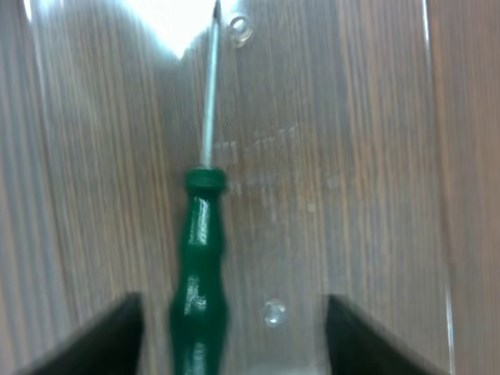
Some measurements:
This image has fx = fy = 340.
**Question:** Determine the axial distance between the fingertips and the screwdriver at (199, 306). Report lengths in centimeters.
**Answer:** The screwdriver at (199, 306) is 2.3cm ahead.

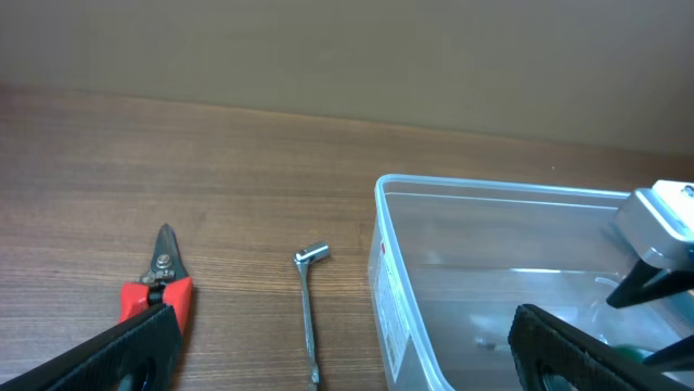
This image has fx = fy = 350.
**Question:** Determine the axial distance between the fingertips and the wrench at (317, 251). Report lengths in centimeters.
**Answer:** The wrench at (317, 251) is 20.1cm ahead.

